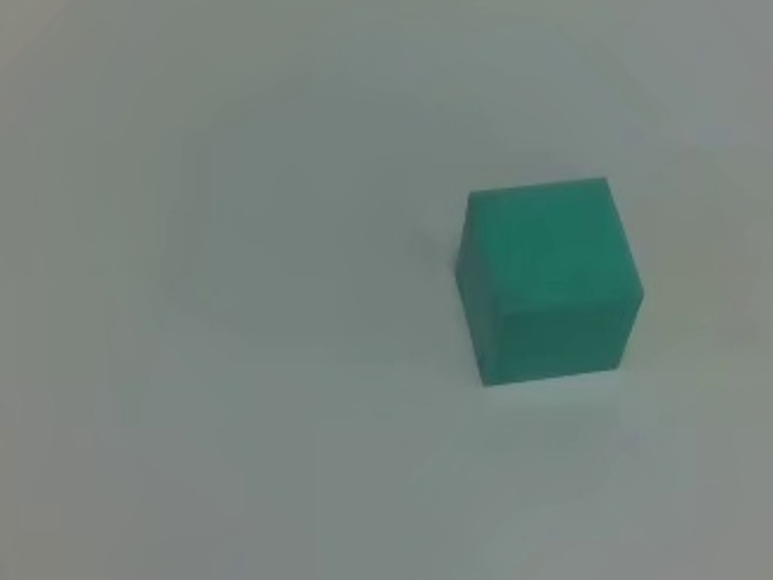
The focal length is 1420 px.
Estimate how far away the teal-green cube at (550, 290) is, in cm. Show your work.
Real span ≈ 5.4 cm
Opposite edges: (536, 186), (562, 374)
Span in the image = √((562 − 536)² + (374 − 186)²) = 190 px
Depth = focal length × real span / span in the image = 1420 × 5.4 / 190 = 40.4 cm
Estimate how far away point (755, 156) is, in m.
0.461
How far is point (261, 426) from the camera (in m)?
0.386
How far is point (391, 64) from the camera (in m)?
0.468
